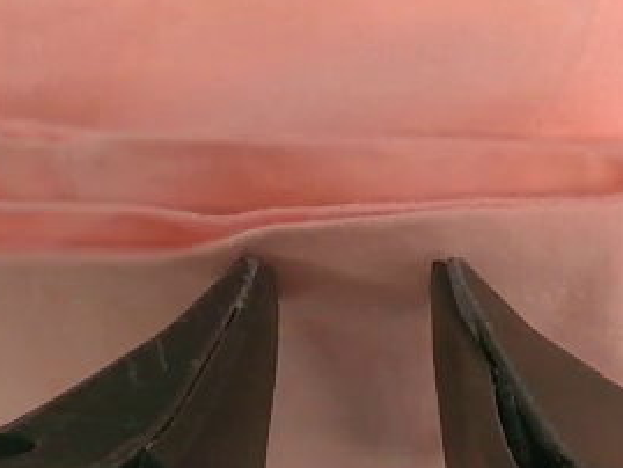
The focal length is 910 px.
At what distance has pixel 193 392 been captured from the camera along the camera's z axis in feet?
0.30

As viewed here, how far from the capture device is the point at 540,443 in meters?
0.07

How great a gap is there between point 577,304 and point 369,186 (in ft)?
0.14

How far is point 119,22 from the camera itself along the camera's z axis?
179 mm

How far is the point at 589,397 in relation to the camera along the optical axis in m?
0.09

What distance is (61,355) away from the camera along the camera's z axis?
179 mm

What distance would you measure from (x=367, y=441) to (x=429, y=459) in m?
0.01

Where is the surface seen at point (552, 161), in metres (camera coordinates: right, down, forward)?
(0.045, -0.014, 0.167)

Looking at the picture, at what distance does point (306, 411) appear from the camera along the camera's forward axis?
0.17 metres

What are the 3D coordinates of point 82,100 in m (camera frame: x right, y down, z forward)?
(-0.045, -0.027, 0.182)

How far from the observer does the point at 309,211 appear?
0.547 feet

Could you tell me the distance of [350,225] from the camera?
0.533 ft

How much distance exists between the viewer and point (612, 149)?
0.543 ft

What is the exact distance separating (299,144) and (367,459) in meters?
0.06

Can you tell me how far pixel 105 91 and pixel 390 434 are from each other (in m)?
0.09

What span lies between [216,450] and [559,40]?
0.11 meters

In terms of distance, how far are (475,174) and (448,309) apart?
5.1cm

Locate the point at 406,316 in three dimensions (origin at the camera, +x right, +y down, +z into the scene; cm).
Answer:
(1.8, 1.5, 16.9)
